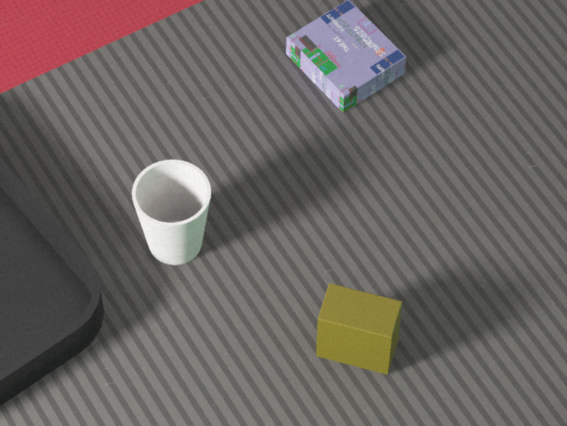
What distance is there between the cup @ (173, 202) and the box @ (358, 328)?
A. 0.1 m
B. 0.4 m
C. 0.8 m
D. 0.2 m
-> D
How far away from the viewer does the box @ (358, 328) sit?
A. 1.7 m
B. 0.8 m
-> A
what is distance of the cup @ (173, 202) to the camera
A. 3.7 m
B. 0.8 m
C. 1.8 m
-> C
